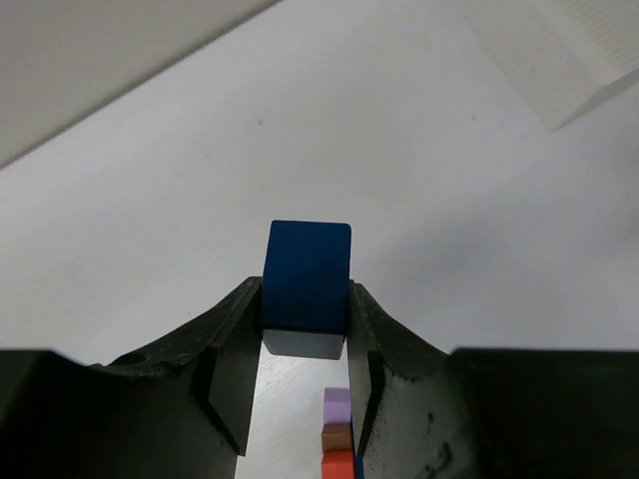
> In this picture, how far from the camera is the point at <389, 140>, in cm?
approximately 50.4 centimeters
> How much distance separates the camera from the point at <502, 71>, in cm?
approximately 51.1 centimeters
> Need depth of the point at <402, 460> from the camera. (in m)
approximately 0.062 meters
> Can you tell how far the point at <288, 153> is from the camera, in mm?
approximately 509 millimeters
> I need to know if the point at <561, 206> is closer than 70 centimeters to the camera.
yes
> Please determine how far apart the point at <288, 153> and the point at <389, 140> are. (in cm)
approximately 13.2 centimeters
